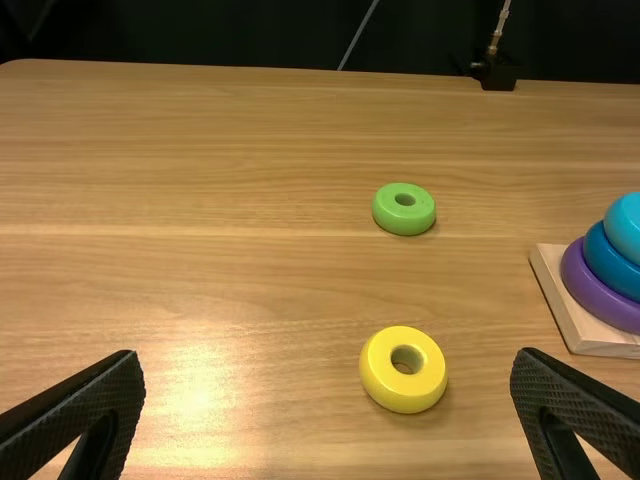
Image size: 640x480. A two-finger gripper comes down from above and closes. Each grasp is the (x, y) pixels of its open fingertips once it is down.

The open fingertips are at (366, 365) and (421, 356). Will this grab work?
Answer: No

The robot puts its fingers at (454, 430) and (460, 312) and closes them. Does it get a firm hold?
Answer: No

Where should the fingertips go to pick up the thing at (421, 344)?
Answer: [[344, 350], [460, 403]]

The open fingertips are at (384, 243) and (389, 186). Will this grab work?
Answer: Yes

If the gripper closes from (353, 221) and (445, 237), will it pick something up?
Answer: No

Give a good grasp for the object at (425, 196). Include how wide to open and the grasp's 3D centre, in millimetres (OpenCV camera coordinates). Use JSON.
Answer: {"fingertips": [[359, 205], [446, 224]], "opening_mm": 73, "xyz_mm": [66, -19, 327]}

